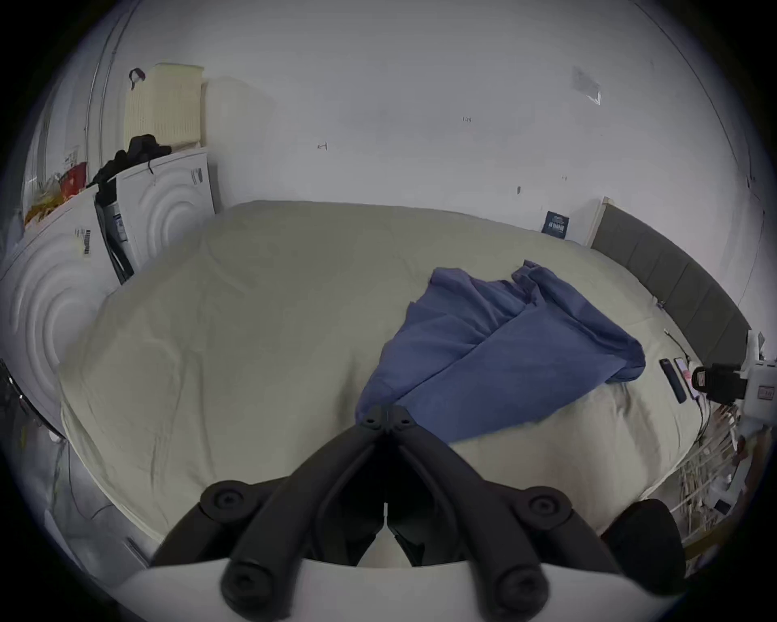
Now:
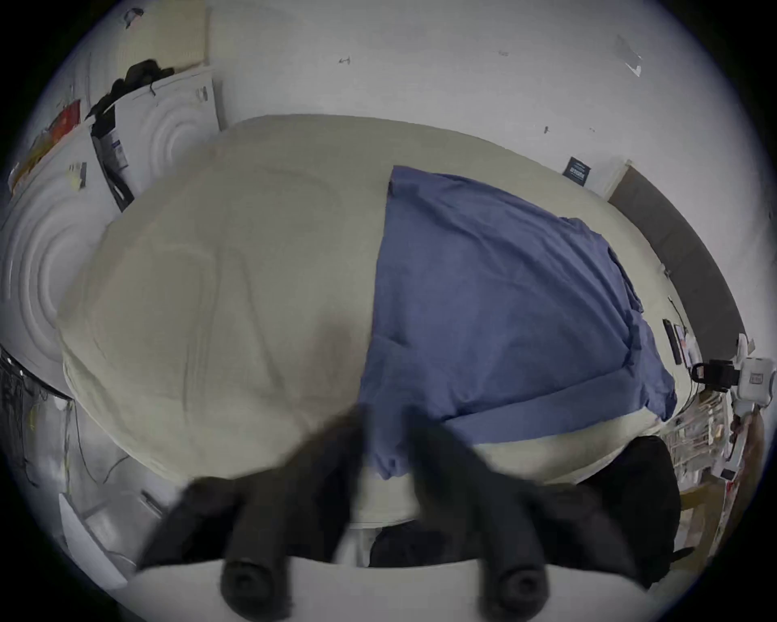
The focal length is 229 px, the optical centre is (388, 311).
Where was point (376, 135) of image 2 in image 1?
[344, 226]
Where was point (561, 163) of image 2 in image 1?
[538, 221]
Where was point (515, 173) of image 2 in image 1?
[484, 246]
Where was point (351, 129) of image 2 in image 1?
[323, 220]
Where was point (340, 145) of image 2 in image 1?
[307, 242]
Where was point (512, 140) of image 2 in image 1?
[487, 207]
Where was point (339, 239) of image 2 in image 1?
[278, 352]
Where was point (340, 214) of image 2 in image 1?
[285, 325]
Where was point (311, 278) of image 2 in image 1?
[249, 391]
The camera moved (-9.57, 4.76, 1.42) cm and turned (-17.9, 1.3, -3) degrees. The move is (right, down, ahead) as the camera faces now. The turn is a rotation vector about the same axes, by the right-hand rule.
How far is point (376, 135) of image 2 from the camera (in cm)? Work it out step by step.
Same point in image 1: (344, 226)
Lens distortion: too large to triangulate
Depth by eye: about 54.3 cm
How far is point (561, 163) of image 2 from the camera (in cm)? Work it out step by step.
Same point in image 1: (538, 221)
Lens distortion: too large to triangulate
Depth by eye: about 84.2 cm
